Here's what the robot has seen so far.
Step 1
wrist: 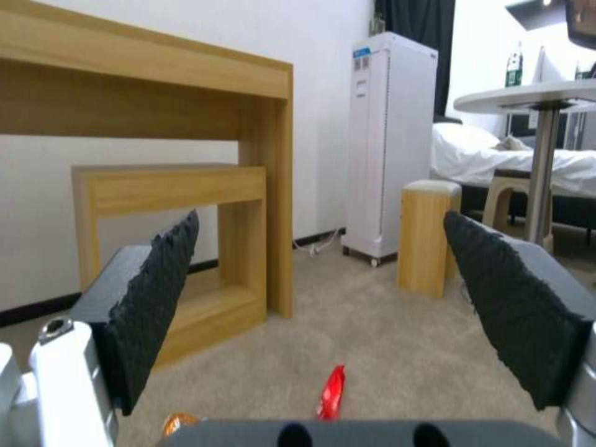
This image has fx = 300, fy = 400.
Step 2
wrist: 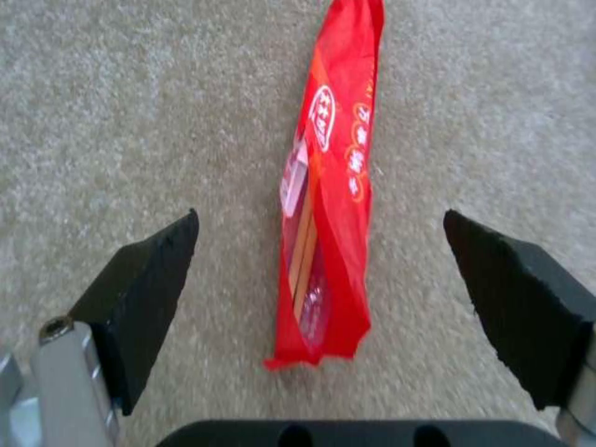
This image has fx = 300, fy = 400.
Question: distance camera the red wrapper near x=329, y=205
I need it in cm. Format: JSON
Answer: {"value_cm": 16.3}

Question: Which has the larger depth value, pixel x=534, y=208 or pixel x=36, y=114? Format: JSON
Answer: {"value": "pixel x=534, y=208"}

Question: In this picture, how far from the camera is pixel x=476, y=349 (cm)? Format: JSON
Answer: {"value_cm": 19.8}

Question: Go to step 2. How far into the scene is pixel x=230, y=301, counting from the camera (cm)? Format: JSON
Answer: {"value_cm": 17.9}

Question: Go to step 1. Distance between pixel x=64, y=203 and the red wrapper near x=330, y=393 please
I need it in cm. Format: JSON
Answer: {"value_cm": 124.8}

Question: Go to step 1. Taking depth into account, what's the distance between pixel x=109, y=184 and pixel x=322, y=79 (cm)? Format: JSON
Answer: {"value_cm": 169.3}

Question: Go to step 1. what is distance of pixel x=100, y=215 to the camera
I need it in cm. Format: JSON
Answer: {"value_cm": 81.6}

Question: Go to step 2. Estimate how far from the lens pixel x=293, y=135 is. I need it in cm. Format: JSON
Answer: {"value_cm": 21.7}

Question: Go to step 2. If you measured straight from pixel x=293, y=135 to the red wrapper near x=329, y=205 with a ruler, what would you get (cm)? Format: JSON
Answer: {"value_cm": 7.1}

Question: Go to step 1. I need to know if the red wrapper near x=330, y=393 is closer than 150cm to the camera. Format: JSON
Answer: {"value": true}

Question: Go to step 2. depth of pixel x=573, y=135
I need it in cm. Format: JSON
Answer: {"value_cm": 26.8}

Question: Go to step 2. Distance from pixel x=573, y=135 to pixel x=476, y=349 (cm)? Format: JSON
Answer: {"value_cm": 19.2}

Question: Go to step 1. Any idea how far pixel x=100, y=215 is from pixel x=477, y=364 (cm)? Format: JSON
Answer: {"value_cm": 123.2}

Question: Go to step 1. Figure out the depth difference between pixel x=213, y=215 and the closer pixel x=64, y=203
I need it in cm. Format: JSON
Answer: {"value_cm": 46.4}

